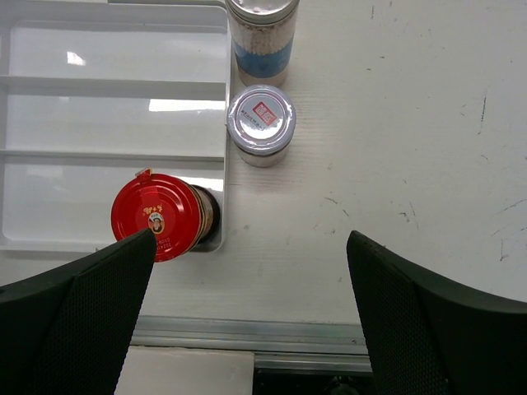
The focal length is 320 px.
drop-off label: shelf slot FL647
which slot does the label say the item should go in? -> slot FL647
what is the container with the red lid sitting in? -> a white divided tray
State the lateral offset of the short silver-capped bottle at <261, 119> with respect to the gripper tips. In mm, please. -> Right 3 mm.
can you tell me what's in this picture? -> a top-down view of a white divided tray holding a red-lidded container, with two silver-capped jars beside it and dark gripper fingers at the bottom.
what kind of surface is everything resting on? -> a scuffed white tabletop
Is the point at <246, 333> positioned to the left or right of the gripper in this frame? -> Left.
